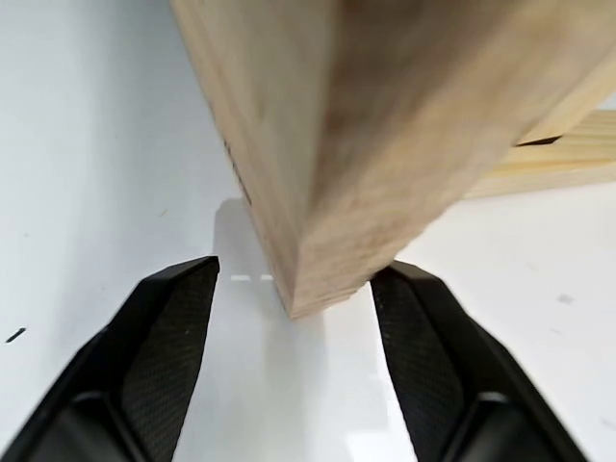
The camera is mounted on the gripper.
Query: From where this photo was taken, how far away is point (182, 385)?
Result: Around 0.074 m.
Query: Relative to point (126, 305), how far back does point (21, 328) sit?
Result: Depth difference is 0.039 m.
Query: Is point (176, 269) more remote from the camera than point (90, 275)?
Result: Nope
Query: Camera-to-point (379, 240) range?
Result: It's about 0.068 m away.
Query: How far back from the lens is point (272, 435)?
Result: Roughly 0.100 m from the viewpoint.
